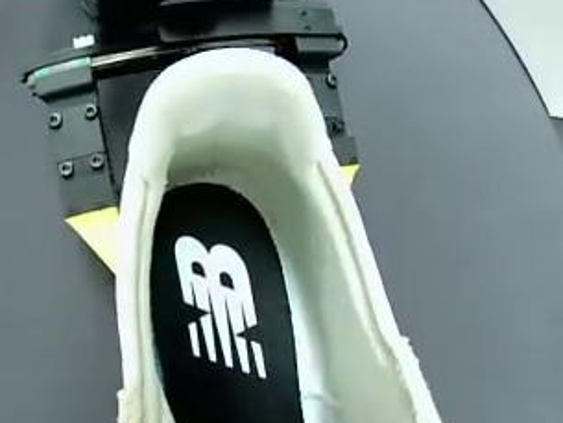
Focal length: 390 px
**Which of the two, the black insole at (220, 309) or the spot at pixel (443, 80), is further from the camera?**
the spot at pixel (443, 80)

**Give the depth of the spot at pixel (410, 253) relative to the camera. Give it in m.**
0.210 m

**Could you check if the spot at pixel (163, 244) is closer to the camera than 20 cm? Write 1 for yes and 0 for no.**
1

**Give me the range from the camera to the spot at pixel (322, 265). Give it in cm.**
11.9 cm

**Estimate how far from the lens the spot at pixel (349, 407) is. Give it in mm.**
115 mm

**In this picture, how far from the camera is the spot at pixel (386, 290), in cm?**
20.0 cm

